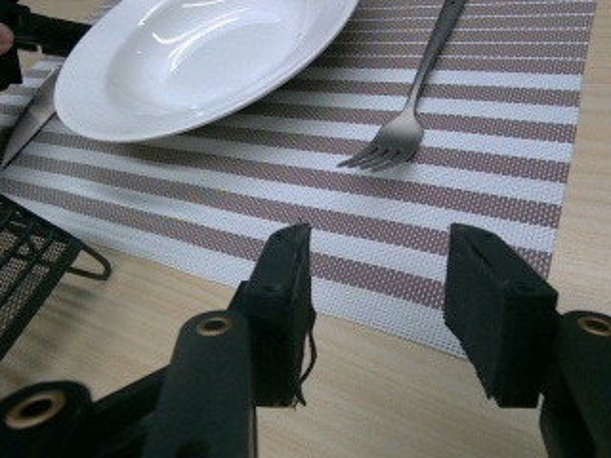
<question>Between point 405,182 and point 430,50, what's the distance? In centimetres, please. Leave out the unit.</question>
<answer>9.1</answer>
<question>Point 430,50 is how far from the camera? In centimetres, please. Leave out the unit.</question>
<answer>22.8</answer>
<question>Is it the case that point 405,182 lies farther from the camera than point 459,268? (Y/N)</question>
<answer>Y.</answer>
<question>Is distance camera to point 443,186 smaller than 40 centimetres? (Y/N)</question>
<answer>Y.</answer>
